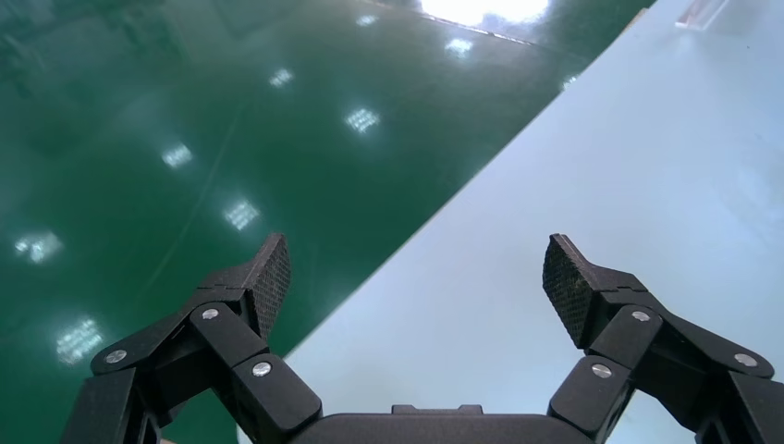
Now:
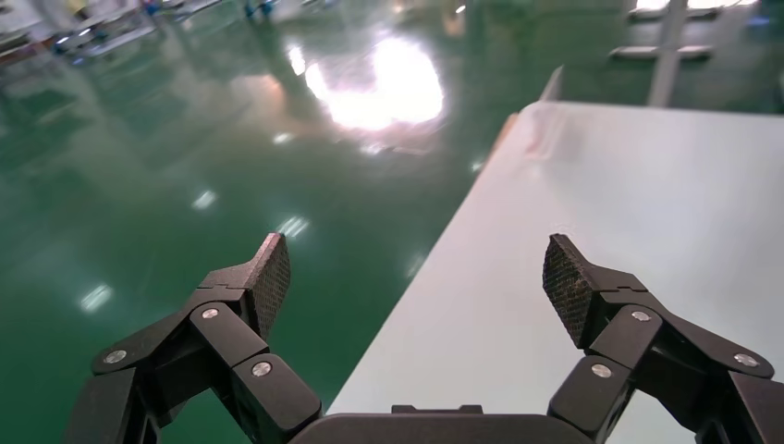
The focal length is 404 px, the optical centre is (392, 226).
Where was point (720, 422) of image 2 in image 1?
on the gripper
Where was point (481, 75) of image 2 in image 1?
out of view
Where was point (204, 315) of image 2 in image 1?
on the gripper
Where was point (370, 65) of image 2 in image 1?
out of view
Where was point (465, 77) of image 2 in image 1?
out of view
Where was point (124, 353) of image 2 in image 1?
on the gripper
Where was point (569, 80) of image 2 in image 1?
out of view
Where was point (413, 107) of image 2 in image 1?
out of view
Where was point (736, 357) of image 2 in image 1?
on the gripper
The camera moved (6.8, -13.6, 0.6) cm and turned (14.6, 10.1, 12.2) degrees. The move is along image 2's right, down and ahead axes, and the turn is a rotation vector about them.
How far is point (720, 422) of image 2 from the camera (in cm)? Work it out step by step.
In image 1: it moves with the camera, so can't triangulate
Depth ≈ 8.8 cm
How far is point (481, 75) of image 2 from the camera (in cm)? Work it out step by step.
In image 1: out of view, so can't triangulate
Depth ≈ 302.5 cm
